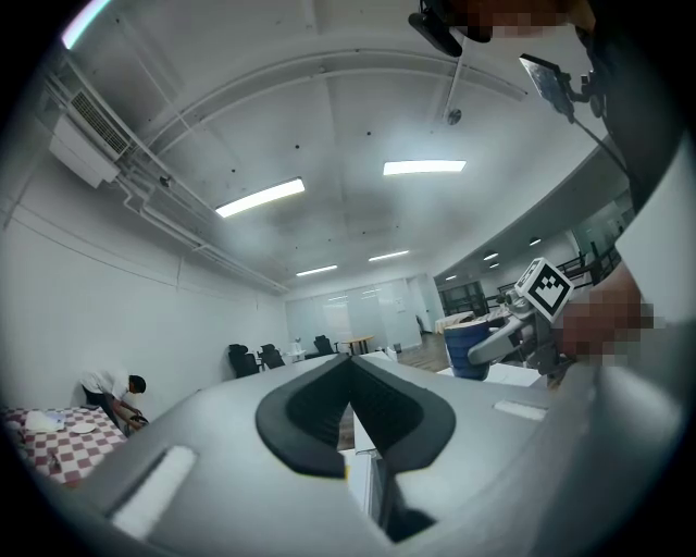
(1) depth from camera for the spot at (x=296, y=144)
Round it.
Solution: about 200 centimetres
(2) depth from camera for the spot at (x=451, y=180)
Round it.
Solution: about 313 centimetres
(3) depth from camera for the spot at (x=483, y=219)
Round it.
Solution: about 303 centimetres
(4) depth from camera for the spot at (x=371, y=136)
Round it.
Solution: about 210 centimetres
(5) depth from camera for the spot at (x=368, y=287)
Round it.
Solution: about 595 centimetres
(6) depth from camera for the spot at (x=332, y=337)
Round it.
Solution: about 551 centimetres
